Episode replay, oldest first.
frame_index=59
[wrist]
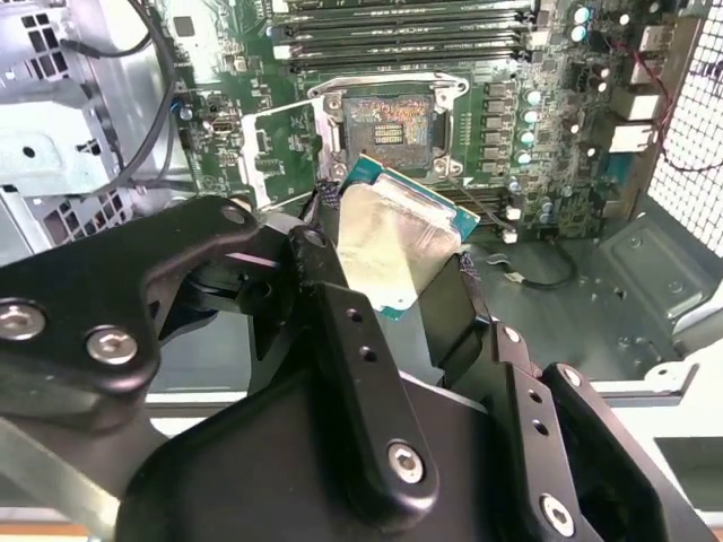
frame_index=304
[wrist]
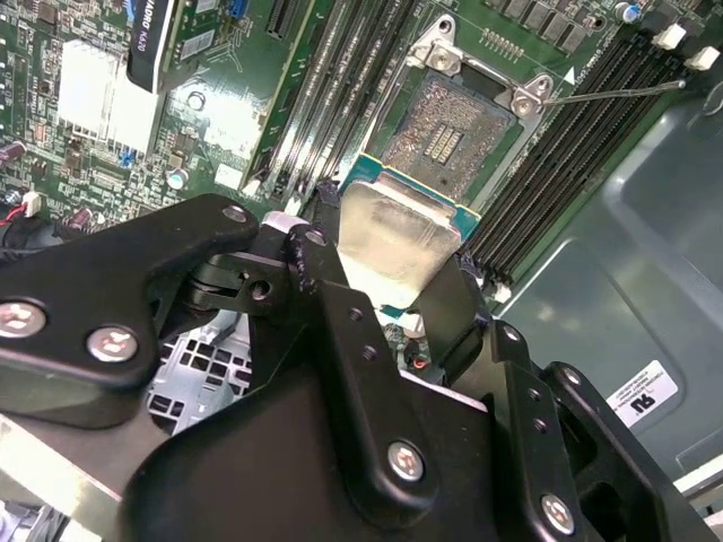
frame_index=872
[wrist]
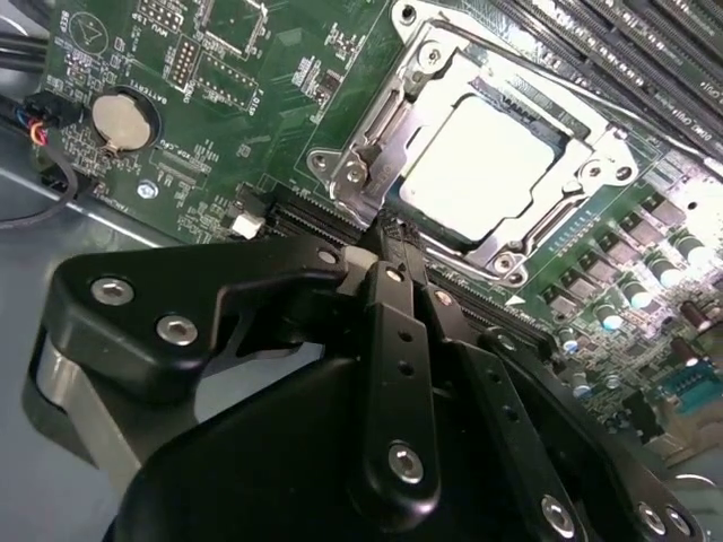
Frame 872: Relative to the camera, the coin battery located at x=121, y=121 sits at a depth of 15.4 centimetres.
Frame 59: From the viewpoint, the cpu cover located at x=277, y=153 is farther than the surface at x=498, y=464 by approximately 23.4 centimetres.
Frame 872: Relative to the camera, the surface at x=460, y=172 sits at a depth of 15.5 centimetres.
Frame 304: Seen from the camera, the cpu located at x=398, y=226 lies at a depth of 14.3 centimetres.
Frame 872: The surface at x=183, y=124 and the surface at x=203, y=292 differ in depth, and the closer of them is the surface at x=203, y=292.
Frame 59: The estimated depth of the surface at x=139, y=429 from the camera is 6.2 centimetres.
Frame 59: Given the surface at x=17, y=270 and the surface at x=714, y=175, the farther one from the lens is the surface at x=714, y=175.
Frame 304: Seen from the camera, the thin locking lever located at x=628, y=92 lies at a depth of 20.9 centimetres.
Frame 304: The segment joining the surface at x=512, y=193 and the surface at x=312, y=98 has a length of 11.8 centimetres.
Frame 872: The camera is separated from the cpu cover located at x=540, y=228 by 16.9 centimetres.
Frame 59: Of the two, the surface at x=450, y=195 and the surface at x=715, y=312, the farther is the surface at x=450, y=195.
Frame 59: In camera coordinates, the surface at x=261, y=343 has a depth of 10.7 centimetres.
